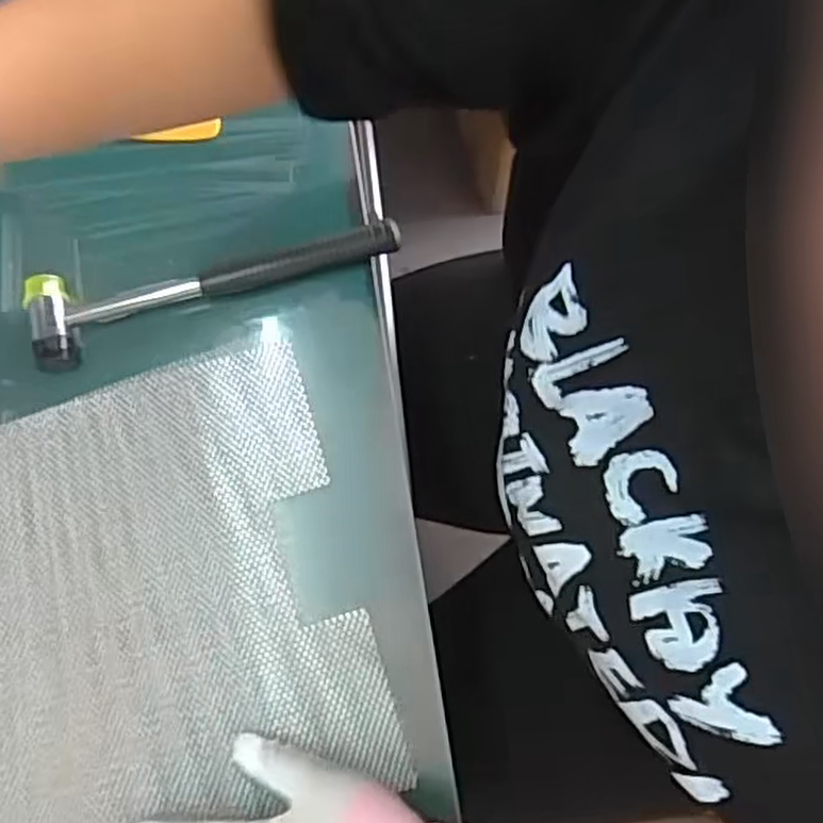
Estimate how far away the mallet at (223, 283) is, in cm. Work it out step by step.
Opposite edges: (22, 306), (401, 245)
Real size ≈ 25.0 cm
Apparent size = √((401 − 22)² + (306 − 245)²) = 384 px
Focal length ≈ 780 px
Distance from the camera = focal length × real size ÷ apparent size = 780 × 25.0 ÷ 384 = 50.8 cm
